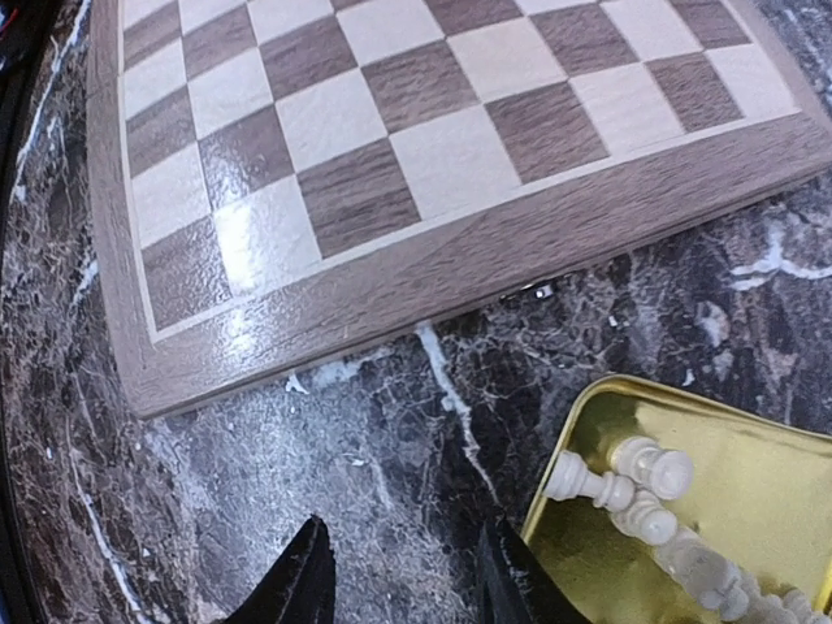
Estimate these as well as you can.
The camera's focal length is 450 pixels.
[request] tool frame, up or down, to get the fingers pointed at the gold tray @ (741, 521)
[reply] down
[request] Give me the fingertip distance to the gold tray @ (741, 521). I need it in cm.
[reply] approx. 13.2 cm
